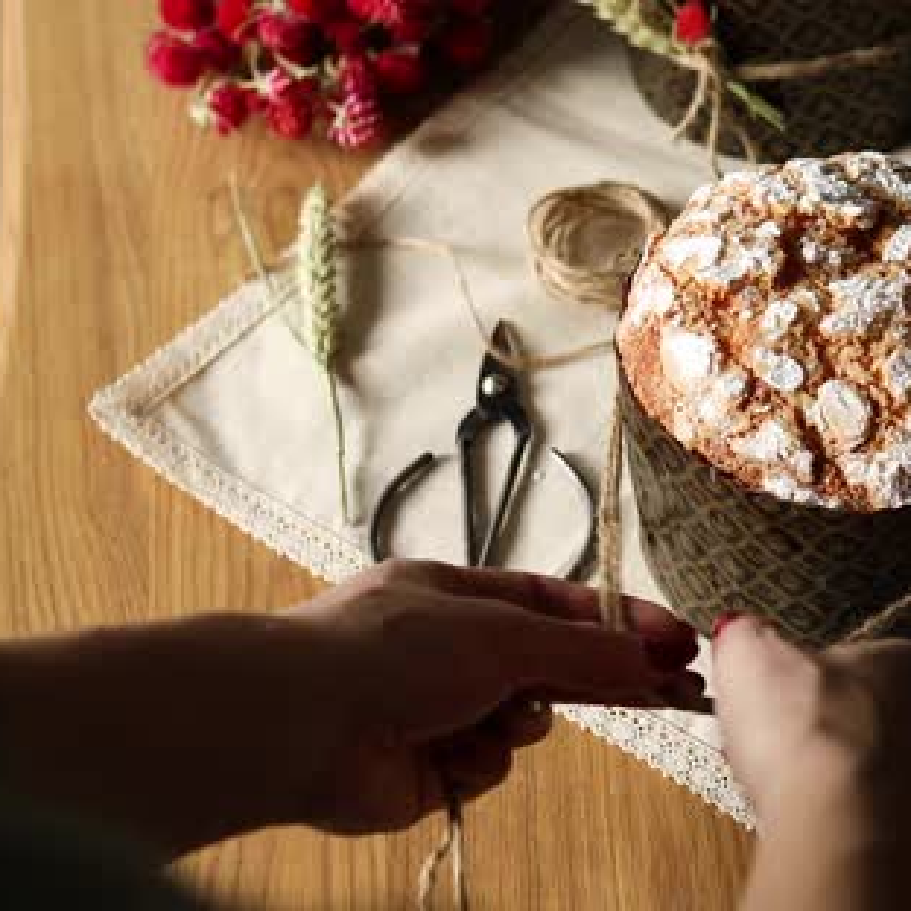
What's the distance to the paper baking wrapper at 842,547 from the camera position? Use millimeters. 727
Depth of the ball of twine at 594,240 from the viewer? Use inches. 35.3
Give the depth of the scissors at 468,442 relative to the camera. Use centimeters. 83.7
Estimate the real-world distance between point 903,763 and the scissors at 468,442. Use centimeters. 26.7
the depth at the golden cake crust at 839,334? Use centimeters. 71.8
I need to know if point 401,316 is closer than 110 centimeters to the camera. Yes.
